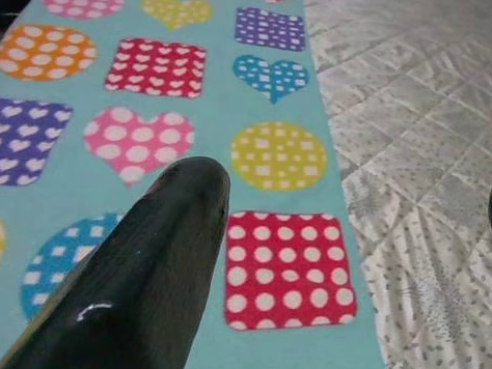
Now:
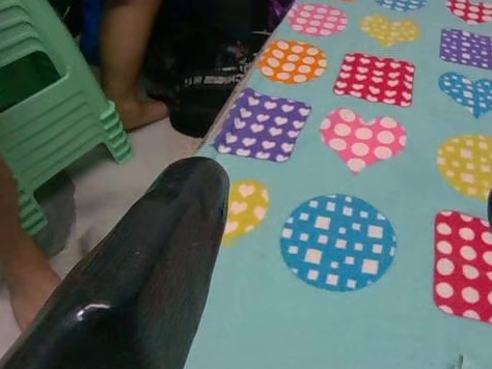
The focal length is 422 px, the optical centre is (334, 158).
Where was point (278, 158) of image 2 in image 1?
[21, 180]
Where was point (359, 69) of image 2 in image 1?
[138, 58]
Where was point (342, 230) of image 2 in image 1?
hidden
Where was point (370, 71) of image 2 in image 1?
[152, 59]
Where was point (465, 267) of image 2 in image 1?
[259, 272]
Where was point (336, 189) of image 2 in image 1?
[105, 207]
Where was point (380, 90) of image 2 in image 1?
[164, 81]
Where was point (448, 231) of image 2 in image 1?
[242, 234]
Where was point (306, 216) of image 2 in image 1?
[61, 249]
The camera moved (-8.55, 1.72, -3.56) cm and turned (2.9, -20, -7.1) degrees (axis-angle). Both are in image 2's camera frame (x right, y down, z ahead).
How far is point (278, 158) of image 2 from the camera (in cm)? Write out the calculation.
In image 1: (21, 180)
Lens distortion: small
Without the rotation = (21, 180) rotated by (-2.9, 20, 7.1) degrees = (206, 172)
Shift in x = 206 - 278 = -72 px
Pixels from centre = 206 - 334 = -128 px
Depth = (focal length · move right - pixels from centre · move ahead) / shift = (422 · (-8.55) - (-128) · (-3.56)) / (-72) = (-3608.1 - 455.68) / (-72) = -4063.78 / (-72) = 56.4 cm
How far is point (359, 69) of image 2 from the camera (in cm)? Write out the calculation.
In image 1: (138, 58)
Lens distortion: small
Without the rotation = (138, 58) rotated by (-2.9, 20, 7.1) degrees = (309, 75)
Shift in x = 309 - 359 = -50 px
Pixels from centre = 309 - 334 = -25 px
Depth = (focal length · move right - pixels from centre · move ahead) / shift = (422 · (-8.55) - (-25) · (-3.56)) / (-50) = (-3608.1 - 89) / (-50) = -3697.1 / (-50) = 73.9 cm
